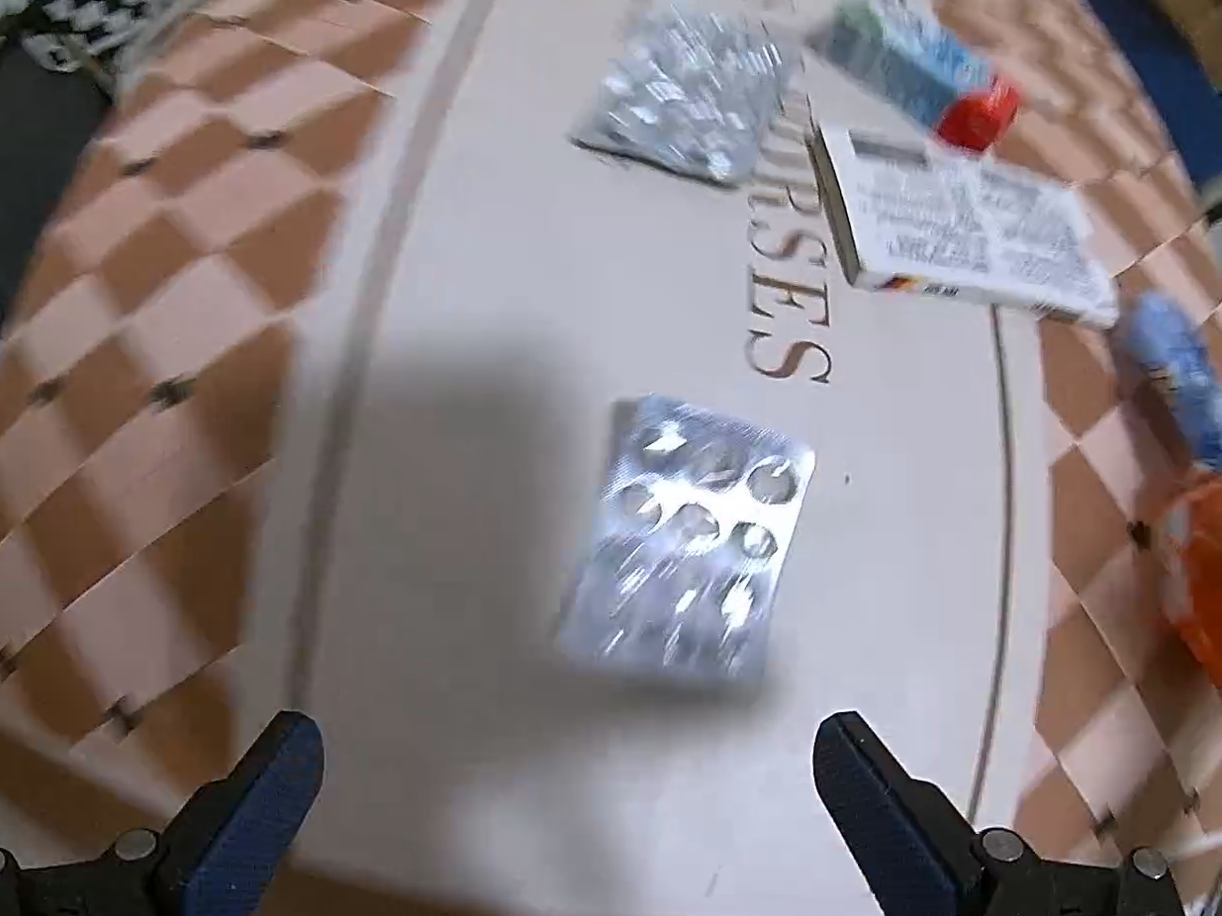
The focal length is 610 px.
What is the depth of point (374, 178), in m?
0.23
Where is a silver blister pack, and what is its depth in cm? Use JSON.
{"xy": [700, 500], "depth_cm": 20.7}
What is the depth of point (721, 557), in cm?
20.4
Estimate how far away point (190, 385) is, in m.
0.21
